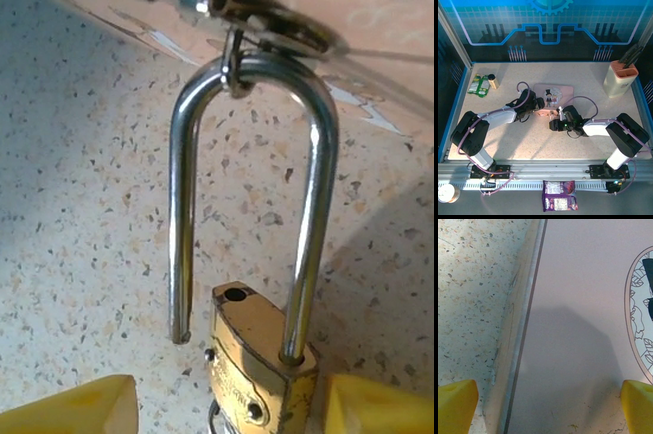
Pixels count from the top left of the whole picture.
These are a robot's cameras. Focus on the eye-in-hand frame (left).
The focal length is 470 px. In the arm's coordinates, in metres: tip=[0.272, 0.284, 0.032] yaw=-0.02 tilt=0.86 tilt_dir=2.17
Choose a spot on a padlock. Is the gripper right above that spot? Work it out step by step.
Padlock: at (259, 373)
Spot straight below the gripper: (239, 395)
Gap right in the picture ≈ 0.006 m
Gap up in the picture ≈ 0.005 m
Picture right, in the arm's axes = (cos(yaw), sin(yaw)) = (cos(-0.02), sin(-0.02)) = (1.000, -0.020)
Picture up, in the arm's axes = (-sin(yaw), cos(yaw)) = (0.020, 1.000)
Move = gap right × picture right + gap up × picture up = 0.006 × (1.000, -0.020) + 0.005 × (0.020, 1.000) = (0.006, 0.005) m
Goal = tip + move = (0.272, 0.284) + (0.006, 0.005) = (0.278, 0.289) m
Length of the move = √(0.006² + 0.005²) = 0.008 m
Lined up (within 0.02 m)? 0.008 < 0.02, so yes
